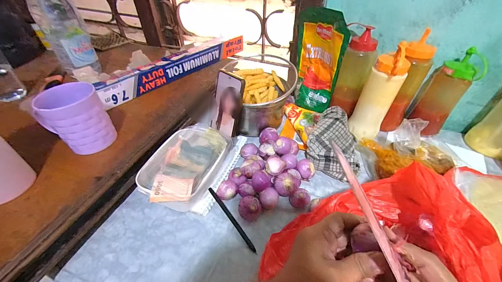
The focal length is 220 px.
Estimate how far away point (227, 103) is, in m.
0.461
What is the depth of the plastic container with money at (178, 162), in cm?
42.5
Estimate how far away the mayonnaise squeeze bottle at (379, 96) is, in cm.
47.6
